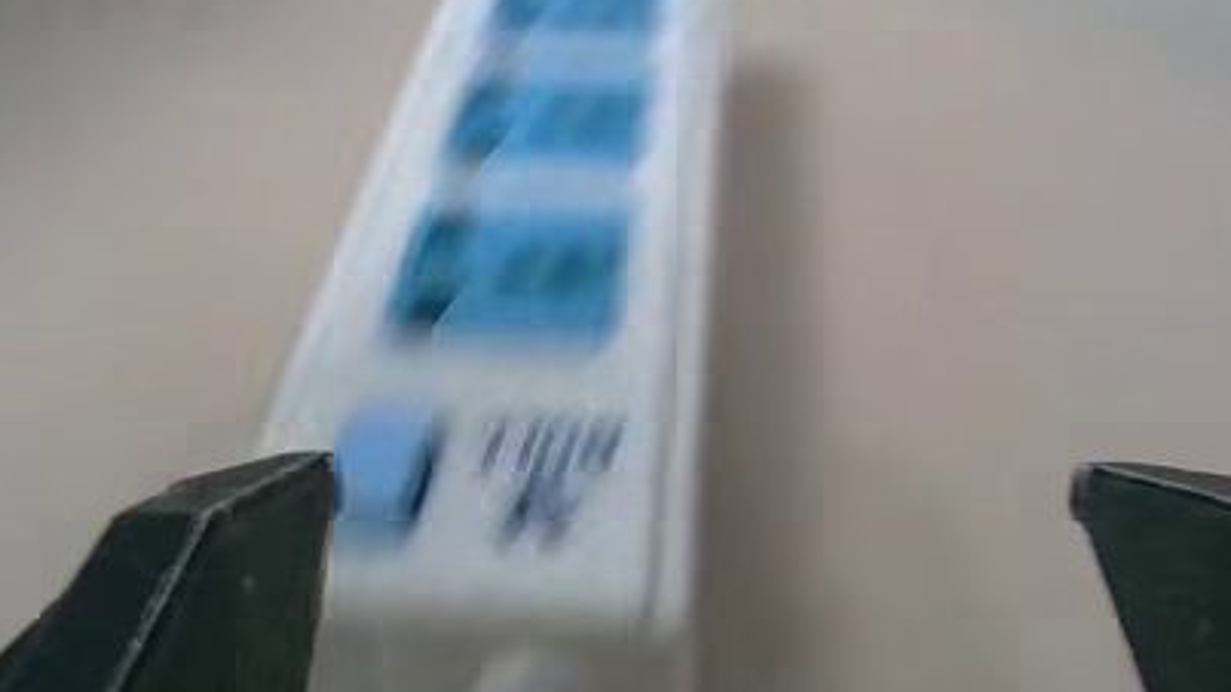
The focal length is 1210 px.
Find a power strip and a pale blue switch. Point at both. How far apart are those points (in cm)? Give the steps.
Power strip: pixel (494, 372), depth ~ 16.7 cm
Pale blue switch: pixel (387, 448), depth ~ 15.7 cm
Difference in the image plane ~ 1.6 cm
Depth difference = 16.7 - 15.7 = 1.0 cm
Straight-line distance = sqrt(difference in the image plane**2 + depth difference**2) = sqrt(1.6**2 + 1.0**2) = 1.9 cm
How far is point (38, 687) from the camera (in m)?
0.063
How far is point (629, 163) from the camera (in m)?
0.202
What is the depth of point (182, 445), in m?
0.207
